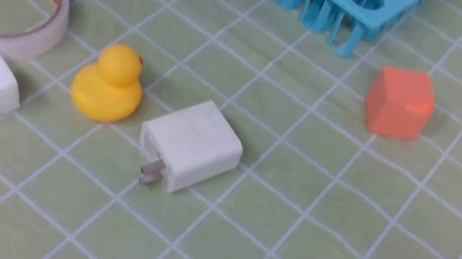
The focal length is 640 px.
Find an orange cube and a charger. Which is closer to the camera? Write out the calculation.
Orange cube: pixel (399, 101), depth ~ 46.2 cm
Charger: pixel (192, 145), depth ~ 41.5 cm
Depths: 41.5 < 46.2
Closer to the camera: charger
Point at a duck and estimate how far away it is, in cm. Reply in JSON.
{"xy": [109, 84], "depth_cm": 43.6}
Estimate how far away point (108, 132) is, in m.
0.443
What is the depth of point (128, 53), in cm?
43.4
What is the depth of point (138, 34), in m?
0.501
